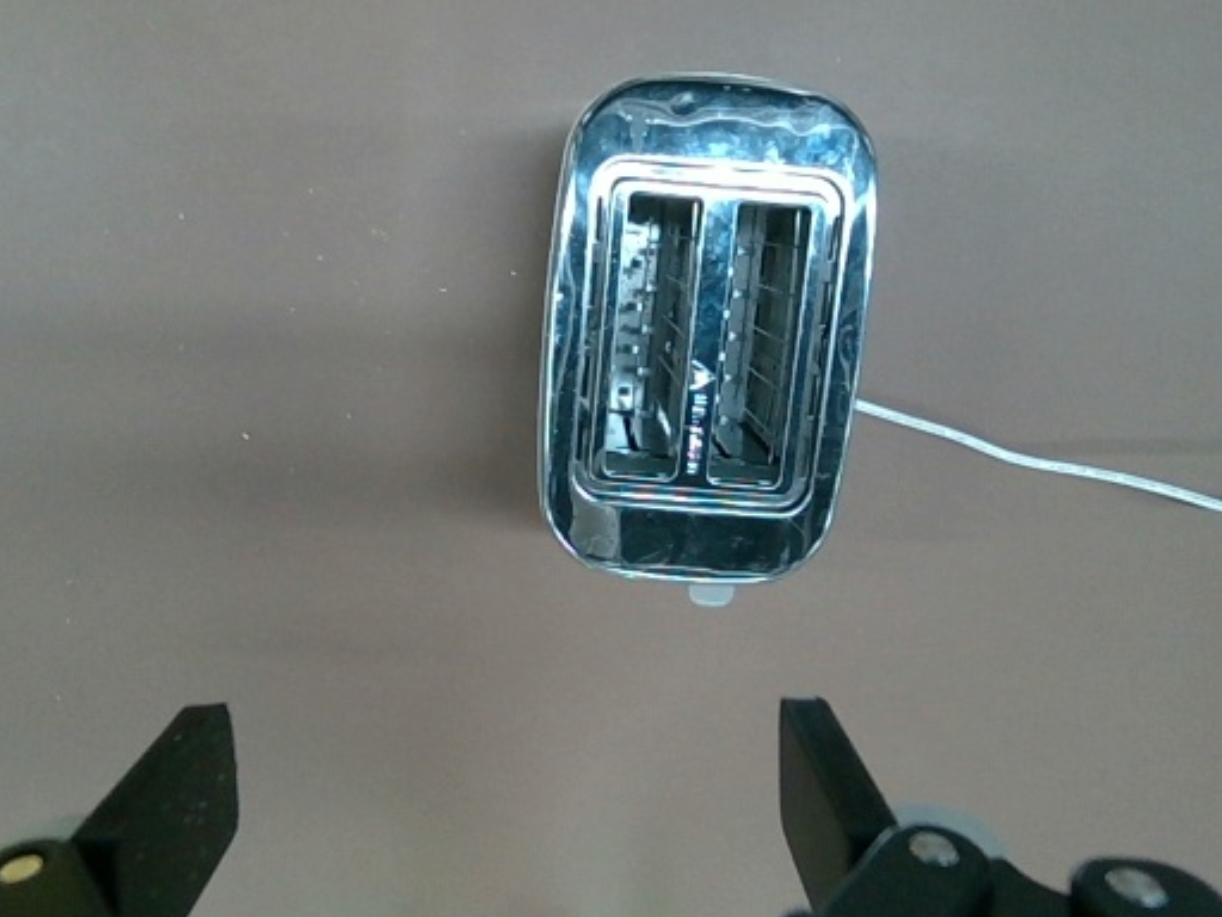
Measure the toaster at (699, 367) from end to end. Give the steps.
Real span ≈ 24.6 cm
Edge pixels: (678, 579), (730, 78)
Apparent span = √((730 - 678)² + (579 - 78)²) = 504 px
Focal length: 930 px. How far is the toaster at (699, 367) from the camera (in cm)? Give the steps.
Depth = focal length · real span / apparent span = 930 · 24.6 / 504 = 45.4 cm
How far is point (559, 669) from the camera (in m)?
0.665
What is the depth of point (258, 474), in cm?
64.3
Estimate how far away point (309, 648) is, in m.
0.663
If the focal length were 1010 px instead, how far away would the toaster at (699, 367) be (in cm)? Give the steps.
Depth = focal length · real span / apparent span = 1010 · 24.6 / 504 = 49.3 cm
